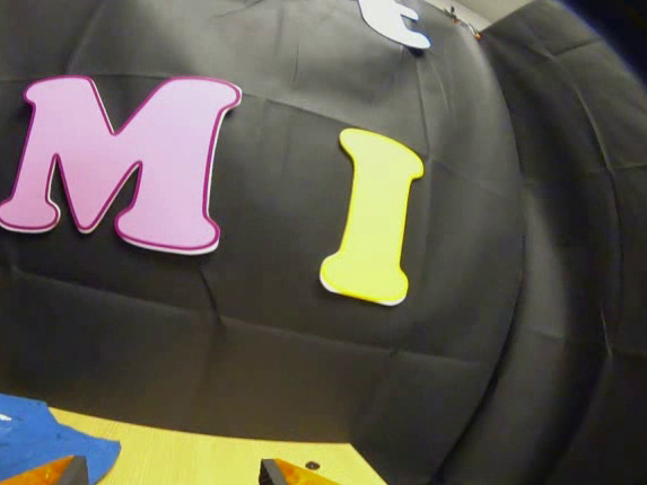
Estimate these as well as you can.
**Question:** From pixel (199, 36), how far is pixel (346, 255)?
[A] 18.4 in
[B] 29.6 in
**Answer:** [A] 18.4 in

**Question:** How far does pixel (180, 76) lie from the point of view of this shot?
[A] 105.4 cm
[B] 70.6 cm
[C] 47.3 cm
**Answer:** [C] 47.3 cm

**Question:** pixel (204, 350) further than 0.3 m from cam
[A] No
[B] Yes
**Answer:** [B] Yes

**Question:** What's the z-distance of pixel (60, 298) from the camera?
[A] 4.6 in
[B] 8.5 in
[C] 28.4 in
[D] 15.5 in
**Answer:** [D] 15.5 in

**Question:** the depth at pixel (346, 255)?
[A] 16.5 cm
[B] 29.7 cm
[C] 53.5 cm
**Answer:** [C] 53.5 cm

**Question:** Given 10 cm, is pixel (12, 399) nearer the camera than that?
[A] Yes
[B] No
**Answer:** [B] No

